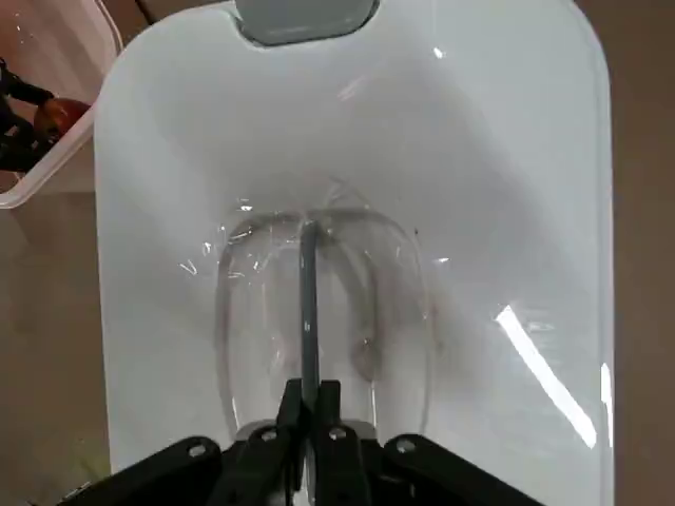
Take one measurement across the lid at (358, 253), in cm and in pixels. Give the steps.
Physical size ~ 23.7 cm
Edges: (99, 255), (611, 252)
Size in the image = sqrt((611 - 99)**2 + (255 - 252)**2) = 512 px
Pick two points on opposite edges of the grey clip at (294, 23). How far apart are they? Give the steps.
Physical size ~ 5.7 cm
Edges: (236, 23), (365, 23)
Size in the image = 365 - 236 = 129 px
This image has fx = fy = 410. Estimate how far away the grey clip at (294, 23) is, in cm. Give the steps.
Depth = focal length * physical size / size in the image = 410 * 5.7 / 129 = 18.1 cm
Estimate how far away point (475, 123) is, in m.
0.165
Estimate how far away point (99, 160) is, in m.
0.191
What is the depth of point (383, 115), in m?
0.178
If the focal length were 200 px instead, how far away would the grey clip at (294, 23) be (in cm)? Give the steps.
Depth = focal length * physical size / size in the image = 200 * 5.7 / 129 = 8.8 cm
